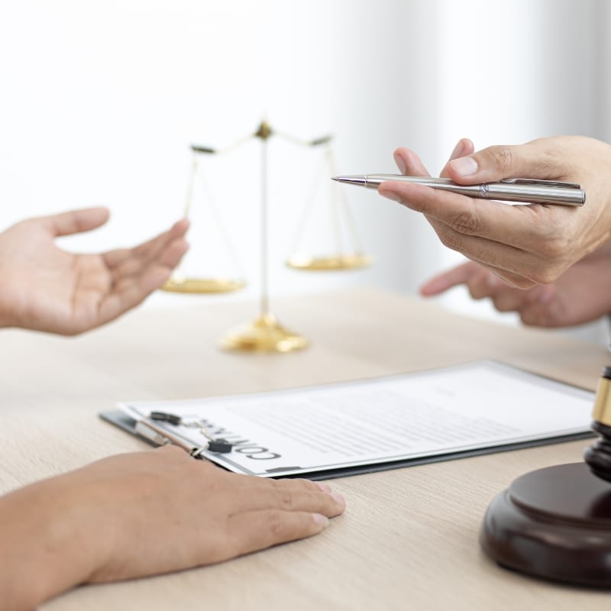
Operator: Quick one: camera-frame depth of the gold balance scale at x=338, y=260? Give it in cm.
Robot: I'd say 126.2cm.
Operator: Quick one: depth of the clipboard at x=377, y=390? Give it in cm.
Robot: I'd say 99.3cm.
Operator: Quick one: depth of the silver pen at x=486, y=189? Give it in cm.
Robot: I'd say 79.8cm.
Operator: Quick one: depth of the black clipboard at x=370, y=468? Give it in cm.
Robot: I'd say 82.3cm.
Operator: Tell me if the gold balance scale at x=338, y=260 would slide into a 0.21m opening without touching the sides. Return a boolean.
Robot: True
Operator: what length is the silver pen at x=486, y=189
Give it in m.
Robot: close to 0.133m
